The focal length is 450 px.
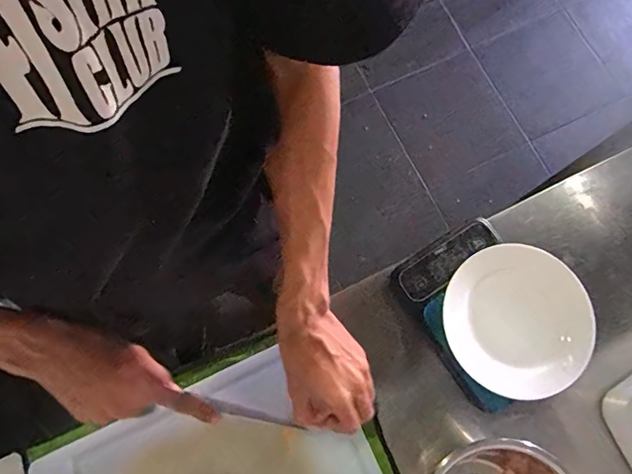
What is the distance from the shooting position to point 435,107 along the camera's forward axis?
5.704ft

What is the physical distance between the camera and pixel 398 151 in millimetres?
1586

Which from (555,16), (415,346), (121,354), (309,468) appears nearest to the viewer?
(121,354)

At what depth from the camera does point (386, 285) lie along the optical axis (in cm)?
56.8

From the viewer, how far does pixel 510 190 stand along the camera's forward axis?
1604 mm

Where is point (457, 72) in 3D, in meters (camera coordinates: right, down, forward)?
(0.533, -0.620, 1.707)

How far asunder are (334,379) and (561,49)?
1.799 metres

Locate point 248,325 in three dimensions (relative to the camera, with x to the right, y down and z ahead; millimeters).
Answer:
(-82, 107, 549)

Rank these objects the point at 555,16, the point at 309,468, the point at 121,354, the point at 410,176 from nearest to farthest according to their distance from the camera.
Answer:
the point at 121,354 < the point at 309,468 < the point at 410,176 < the point at 555,16

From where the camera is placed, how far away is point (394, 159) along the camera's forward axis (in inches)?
62.44

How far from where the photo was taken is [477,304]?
525 millimetres

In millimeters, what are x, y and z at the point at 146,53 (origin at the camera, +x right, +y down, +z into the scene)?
(-72, -78, 194)

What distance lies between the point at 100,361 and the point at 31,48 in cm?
32.8

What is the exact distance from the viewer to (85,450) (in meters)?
0.492

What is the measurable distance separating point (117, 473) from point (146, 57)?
1.532ft

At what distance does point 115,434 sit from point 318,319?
25.9 cm

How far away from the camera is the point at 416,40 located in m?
1.746

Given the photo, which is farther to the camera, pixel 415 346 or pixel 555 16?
pixel 555 16

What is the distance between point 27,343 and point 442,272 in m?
0.435

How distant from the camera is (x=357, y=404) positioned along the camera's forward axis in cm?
45.4

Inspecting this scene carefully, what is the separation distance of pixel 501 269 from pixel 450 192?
119.8 centimetres

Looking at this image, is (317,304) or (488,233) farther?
(488,233)
